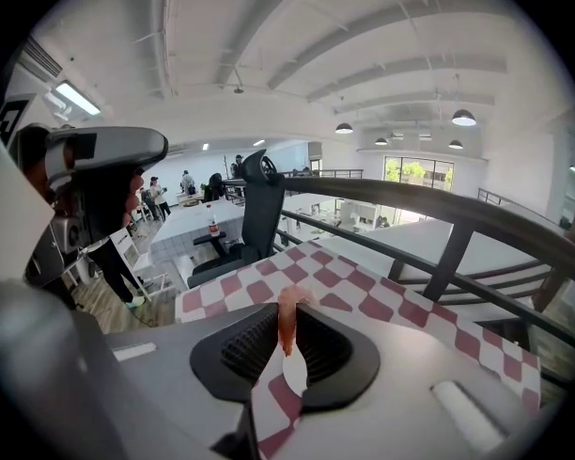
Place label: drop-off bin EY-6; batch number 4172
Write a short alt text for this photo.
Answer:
A black two-fingered gripper holds a small pinkish item above a checkered tablecloth in a large white room.
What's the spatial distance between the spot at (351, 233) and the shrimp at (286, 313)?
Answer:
Approximately 0.549 metres
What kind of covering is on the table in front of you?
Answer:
It is a red and white checkered covering.
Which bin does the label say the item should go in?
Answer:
Bin EY-6
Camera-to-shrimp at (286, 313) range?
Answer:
Approximately 0.098 metres
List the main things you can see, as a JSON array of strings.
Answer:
["black gripper fingers", "small pinkish item", "checkered tablecloth", "dark railing", "black chair", "bottle", "pendant lamps", "people", "window"]
